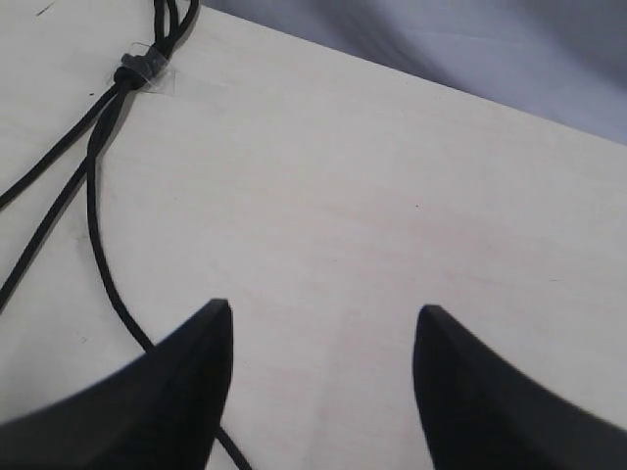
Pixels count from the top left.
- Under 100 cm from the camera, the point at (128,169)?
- yes
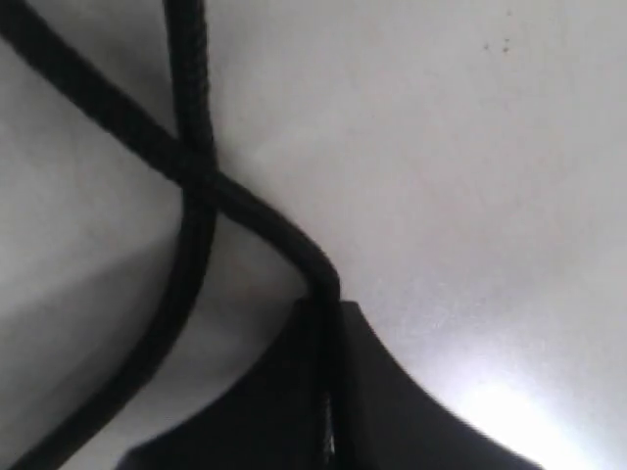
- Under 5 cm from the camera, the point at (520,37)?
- no
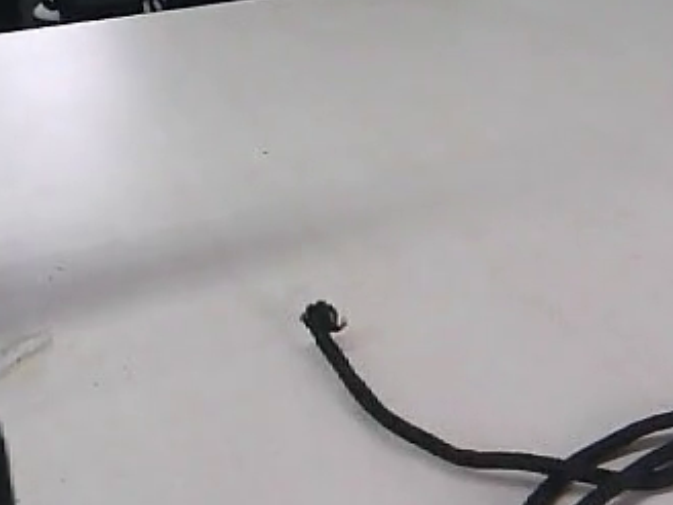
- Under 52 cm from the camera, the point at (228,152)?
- no
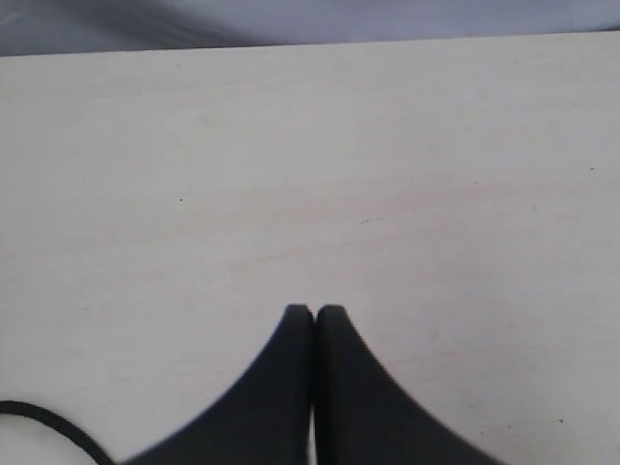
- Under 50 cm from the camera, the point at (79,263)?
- yes
